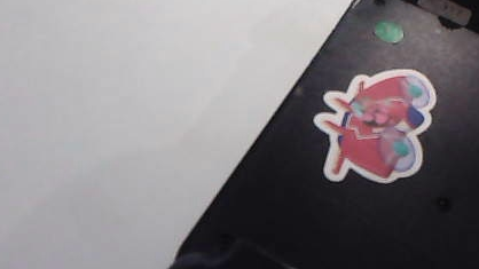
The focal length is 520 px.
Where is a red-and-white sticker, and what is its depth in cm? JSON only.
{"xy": [377, 121], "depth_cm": 15.8}
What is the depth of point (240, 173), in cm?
14.0
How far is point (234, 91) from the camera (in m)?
0.191
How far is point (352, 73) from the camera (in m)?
0.168
